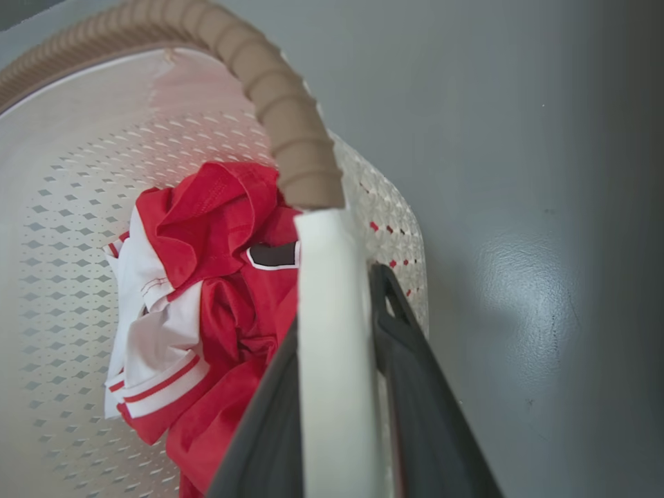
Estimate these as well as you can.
Looking at this photo, what's the depth of the spot at pixel (322, 58), in millimetres? Digits only. Answer: 316
Looking at this photo, what's the depth of the spot at pixel (522, 413), in millimetres? Digits only. Answer: 223
Looking at this photo, what's the depth of the spot at pixel (180, 399), in millimetres? Digits only. Answer: 186
Looking at this photo, what's the depth of the spot at pixel (478, 388), in millimetres? Digits only. Answer: 237
Looking at this photo, what's the depth of the spot at pixel (561, 188), in millimetres? Digits only. Answer: 223
Looking at this photo, what's the depth of the spot at pixel (190, 245), in millimetres? Digits only. Answer: 206
